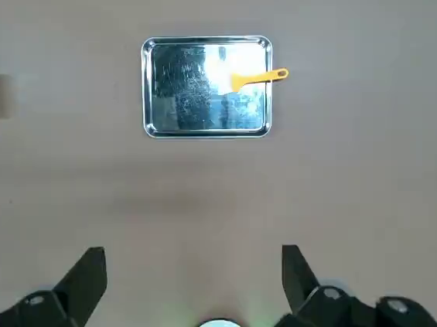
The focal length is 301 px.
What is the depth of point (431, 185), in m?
0.639
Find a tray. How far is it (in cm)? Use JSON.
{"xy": [196, 98], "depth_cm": 63.5}
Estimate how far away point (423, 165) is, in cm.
63.4
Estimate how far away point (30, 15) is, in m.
0.624
